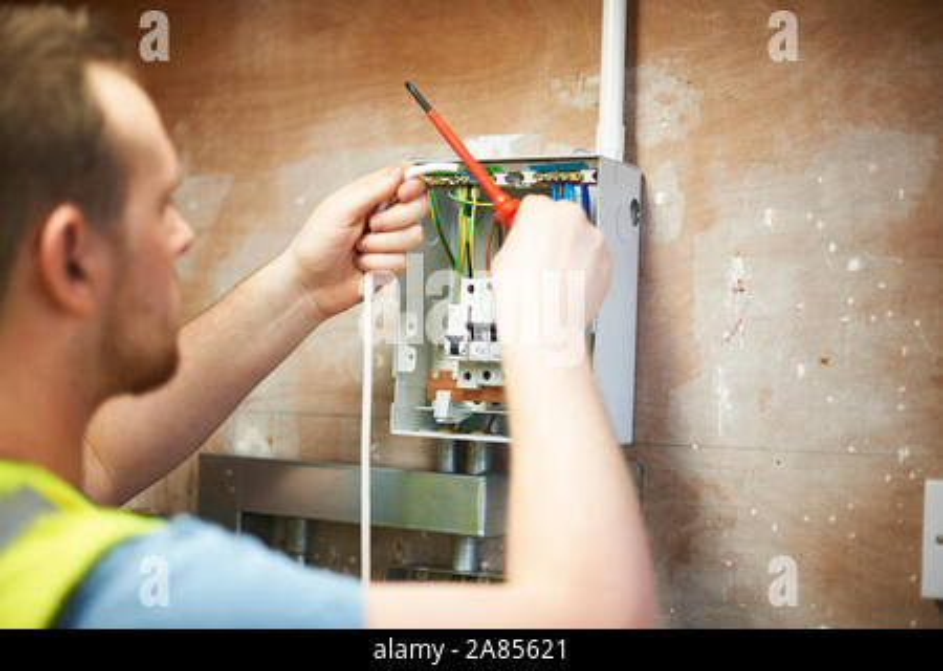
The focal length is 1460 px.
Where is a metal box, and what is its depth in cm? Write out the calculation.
Position in the image: (602, 332)
Opposite edges: (390, 424), (640, 206)
Size in pixels = √((640 − 390)² + (424 − 206)²) = 332 px
Real size ≈ 26.4 cm
Depth = focal length × real size ÷ size in pixels = 1460 × 26.4 ÷ 332 = 116.1 cm
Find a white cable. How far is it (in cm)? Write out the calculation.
Position in the image: (365, 441)
Opposite edges: (365, 583), (369, 273)
Size in pixels = √((369 − 365)² + (583 − 273)²) = 310 px
Real size ≈ 22.5 cm
Depth = focal length × real size ÷ size in pixels = 1460 × 22.5 ÷ 310 = 106.0 cm
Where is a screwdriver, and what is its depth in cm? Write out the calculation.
Position in the image: (470, 162)
Opposite edges: (407, 82), (512, 225)
Size in pixels = √((512 − 407)² + (225 − 82)²) = 177 px
Real size ≈ 12.4 cm
Depth = focal length × real size ÷ size in pixels = 1460 × 12.4 ÷ 177 = 102.3 cm
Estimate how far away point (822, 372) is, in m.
1.135
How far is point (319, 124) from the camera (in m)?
1.334
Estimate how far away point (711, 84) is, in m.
1.175
